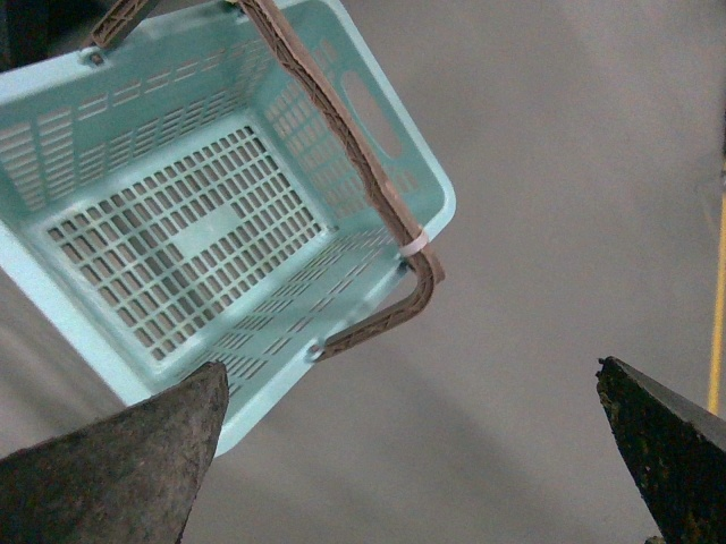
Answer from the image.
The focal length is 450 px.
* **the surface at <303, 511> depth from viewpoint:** 49.4 centimetres.
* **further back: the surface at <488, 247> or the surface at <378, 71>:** The surface at <488, 247>.
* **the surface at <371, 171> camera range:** 27.8 centimetres.
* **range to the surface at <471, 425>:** 65.0 centimetres.
